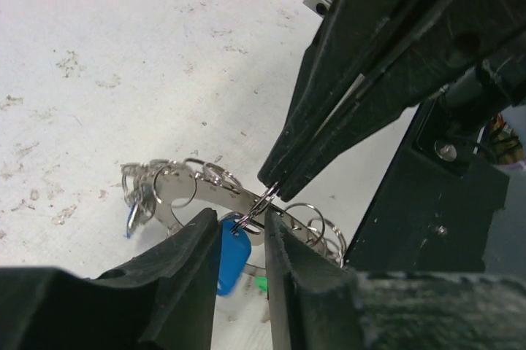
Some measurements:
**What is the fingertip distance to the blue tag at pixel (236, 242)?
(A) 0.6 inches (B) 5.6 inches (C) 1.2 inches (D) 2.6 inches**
A

